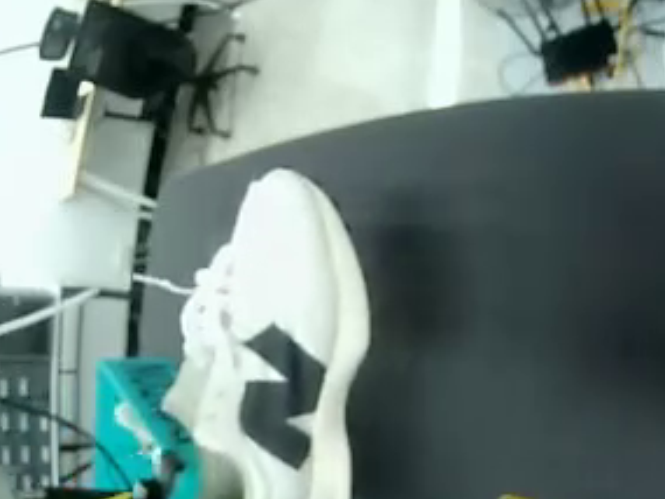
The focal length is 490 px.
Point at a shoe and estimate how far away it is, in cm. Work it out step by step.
Pixel: (276, 318)
Opposite edges: (185, 355), (355, 374)
Size in pixels = √((355 - 185)² + (374 - 355)²) = 171 px
Actual size ≈ 11.8 cm
Distance = focal length · actual size / size in pixels = 490 · 11.8 / 171 = 33.8 cm
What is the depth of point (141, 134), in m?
3.11
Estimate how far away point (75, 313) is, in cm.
300.2
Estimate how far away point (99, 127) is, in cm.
290.9
